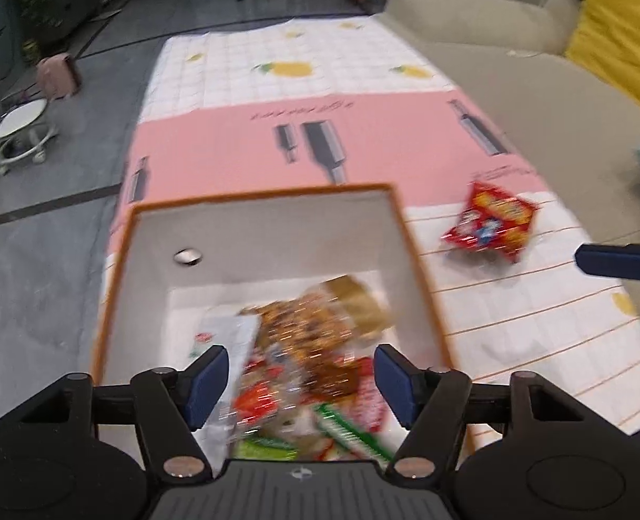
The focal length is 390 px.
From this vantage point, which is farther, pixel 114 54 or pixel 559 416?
pixel 114 54

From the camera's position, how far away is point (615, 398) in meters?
0.296

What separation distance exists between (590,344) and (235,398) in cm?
35.4

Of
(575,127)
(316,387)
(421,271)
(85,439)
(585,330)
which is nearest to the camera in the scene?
(85,439)

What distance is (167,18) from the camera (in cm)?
241.8

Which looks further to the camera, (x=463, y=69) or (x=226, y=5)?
(x=226, y=5)

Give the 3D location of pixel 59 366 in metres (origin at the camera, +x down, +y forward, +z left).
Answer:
(0.239, 0.713, 0.576)

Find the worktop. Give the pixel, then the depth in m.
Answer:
[536,329], 0.351 m

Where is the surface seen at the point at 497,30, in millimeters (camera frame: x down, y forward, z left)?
(-666, 922, -526)

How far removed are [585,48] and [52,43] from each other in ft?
10.356

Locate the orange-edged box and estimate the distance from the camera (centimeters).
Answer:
[415, 245], 26.4 centimeters

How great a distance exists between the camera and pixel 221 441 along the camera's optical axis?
254 mm

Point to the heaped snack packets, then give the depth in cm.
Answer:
[315,329], 31.7 cm

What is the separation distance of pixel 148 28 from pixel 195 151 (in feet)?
8.277

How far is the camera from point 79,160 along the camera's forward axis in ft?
3.932

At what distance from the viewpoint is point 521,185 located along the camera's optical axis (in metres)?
0.486

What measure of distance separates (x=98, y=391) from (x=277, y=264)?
282mm

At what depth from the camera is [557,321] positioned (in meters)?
0.355

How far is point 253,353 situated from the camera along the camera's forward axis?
1.018ft

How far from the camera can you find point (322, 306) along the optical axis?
0.338 meters
